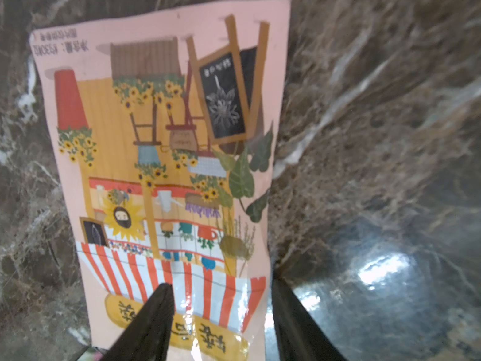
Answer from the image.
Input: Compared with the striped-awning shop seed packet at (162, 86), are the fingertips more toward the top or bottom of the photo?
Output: bottom
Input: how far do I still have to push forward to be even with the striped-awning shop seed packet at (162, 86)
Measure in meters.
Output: 0.030 meters
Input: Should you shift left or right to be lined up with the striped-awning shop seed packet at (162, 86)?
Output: left
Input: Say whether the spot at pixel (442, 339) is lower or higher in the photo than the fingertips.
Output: lower
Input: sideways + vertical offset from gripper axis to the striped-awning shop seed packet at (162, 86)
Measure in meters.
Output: left 0.025 meters and up 0.080 meters
